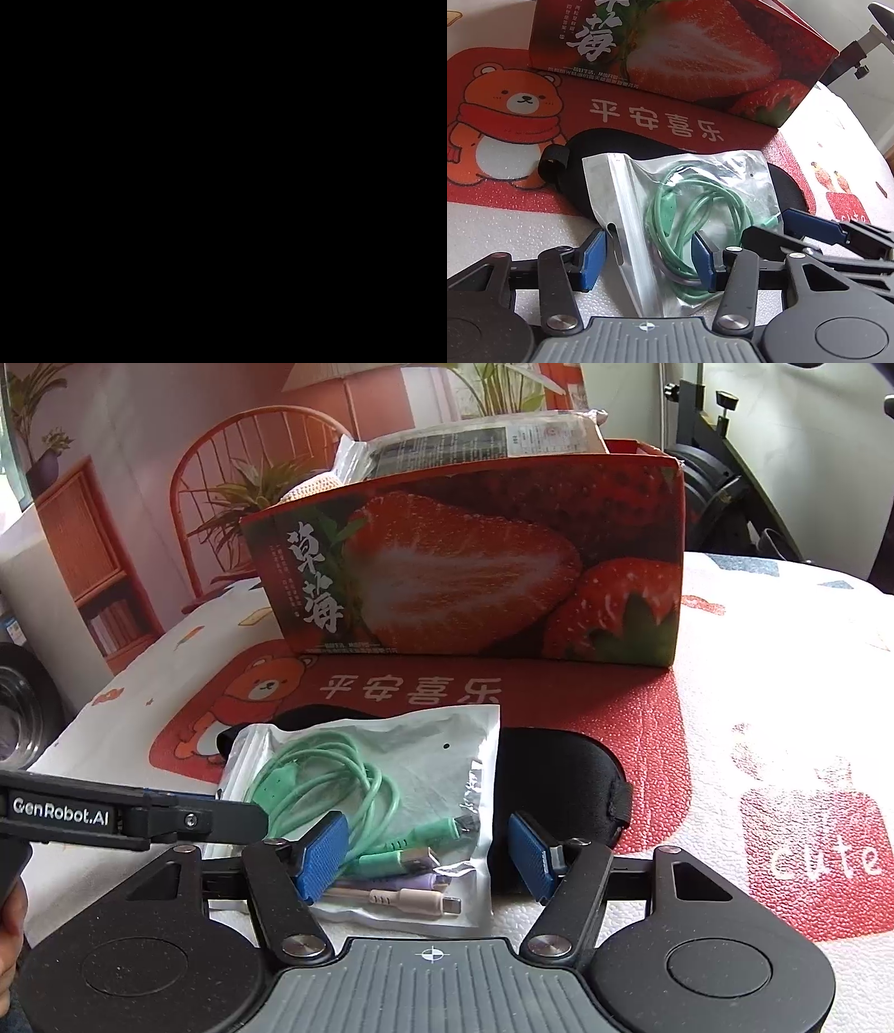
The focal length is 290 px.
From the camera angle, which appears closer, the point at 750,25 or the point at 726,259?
the point at 726,259

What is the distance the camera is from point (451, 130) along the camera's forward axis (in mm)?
163

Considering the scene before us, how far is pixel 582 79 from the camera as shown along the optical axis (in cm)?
25.4

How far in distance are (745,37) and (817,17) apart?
1.04m

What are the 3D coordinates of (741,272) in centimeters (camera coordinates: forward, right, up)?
(9.0, 2.4, -3.0)

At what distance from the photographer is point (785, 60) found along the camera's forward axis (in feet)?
0.88

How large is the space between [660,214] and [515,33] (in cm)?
26.4

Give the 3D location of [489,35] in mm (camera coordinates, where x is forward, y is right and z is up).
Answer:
(239, -192, 156)

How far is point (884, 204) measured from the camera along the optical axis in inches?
15.29

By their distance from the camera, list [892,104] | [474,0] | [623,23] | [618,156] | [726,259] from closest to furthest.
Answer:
[726,259], [618,156], [623,23], [474,0], [892,104]

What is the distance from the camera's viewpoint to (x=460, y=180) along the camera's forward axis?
0.489 feet

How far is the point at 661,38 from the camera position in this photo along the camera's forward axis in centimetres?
23.3

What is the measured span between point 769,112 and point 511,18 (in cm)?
33.5

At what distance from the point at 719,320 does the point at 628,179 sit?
0.371 ft

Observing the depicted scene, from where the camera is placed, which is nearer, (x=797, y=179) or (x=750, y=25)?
(x=750, y=25)

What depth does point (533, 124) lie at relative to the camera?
19.9 cm

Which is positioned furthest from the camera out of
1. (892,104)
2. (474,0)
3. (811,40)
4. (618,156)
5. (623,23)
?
(892,104)

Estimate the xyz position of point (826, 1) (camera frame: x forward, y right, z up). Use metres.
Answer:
(0.888, 0.654, 0.715)

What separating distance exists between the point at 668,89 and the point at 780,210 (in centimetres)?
15.8

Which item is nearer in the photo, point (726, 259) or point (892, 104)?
point (726, 259)

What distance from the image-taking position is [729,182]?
0.20 m

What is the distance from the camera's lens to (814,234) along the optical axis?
215 millimetres

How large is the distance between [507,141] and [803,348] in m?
0.20
